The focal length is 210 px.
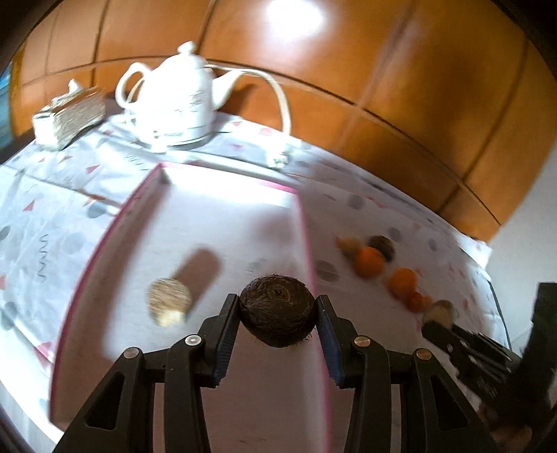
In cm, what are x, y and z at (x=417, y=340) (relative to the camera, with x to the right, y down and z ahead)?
(18.5, 12.8, 21.5)

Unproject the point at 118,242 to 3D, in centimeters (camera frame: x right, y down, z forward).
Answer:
(-15.0, 0.0, 16.2)

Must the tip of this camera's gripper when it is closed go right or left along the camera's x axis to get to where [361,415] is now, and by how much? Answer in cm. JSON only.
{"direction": "right", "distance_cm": 2.4}

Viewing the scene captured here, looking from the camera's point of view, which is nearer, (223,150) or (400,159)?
(223,150)

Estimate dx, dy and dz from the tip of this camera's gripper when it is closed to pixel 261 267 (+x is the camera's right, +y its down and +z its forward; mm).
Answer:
(-15, -10, 79)

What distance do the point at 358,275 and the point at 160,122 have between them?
0.376 metres

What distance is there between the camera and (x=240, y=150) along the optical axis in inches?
14.73

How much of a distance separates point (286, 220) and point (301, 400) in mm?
203

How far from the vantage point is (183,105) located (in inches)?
10.33

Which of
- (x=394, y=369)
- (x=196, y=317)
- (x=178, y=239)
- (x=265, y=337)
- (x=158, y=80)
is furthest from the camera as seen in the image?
(x=158, y=80)

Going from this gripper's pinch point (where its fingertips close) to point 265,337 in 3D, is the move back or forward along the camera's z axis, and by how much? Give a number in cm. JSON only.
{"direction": "back", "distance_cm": 2.4}

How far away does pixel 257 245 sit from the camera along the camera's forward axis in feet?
0.746

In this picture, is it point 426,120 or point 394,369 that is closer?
point 394,369

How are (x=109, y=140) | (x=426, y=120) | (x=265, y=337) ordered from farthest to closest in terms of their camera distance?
(x=426, y=120)
(x=109, y=140)
(x=265, y=337)

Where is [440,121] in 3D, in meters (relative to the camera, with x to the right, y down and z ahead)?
(0.403, -0.297, 0.344)

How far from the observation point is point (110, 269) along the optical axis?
14.8 centimetres

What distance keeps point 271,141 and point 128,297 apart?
396mm

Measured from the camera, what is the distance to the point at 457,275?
0.384 metres

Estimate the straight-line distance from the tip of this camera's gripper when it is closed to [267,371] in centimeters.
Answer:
6.6

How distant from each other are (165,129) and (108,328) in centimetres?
30.6

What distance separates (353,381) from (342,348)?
1.5 cm

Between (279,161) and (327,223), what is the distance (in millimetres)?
147

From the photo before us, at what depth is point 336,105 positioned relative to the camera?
0.386m

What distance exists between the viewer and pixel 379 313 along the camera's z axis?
225 millimetres

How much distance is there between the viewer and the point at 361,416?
0.042 metres

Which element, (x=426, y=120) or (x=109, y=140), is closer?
(x=109, y=140)

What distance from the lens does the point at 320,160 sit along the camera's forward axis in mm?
447
